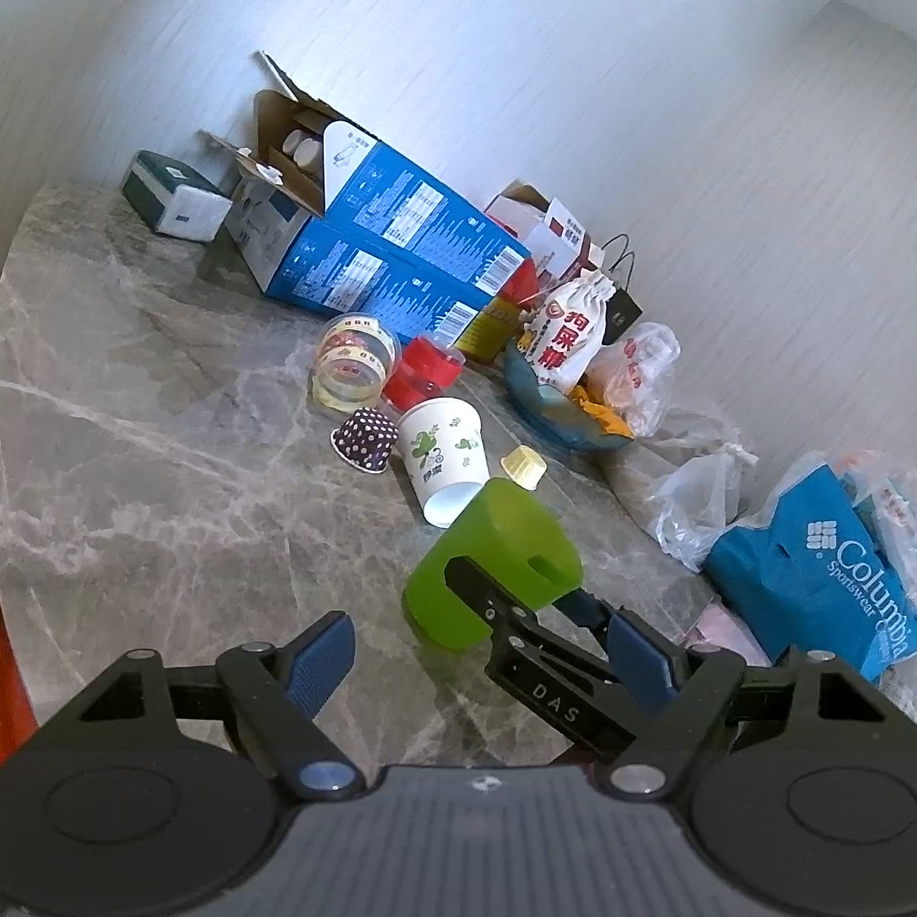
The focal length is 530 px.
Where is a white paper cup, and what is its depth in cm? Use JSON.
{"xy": [439, 431], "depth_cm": 38.0}
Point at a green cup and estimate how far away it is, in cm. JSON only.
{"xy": [510, 536], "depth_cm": 25.5}
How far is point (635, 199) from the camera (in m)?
1.092
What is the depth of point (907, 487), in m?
0.643
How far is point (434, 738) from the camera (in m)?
0.237
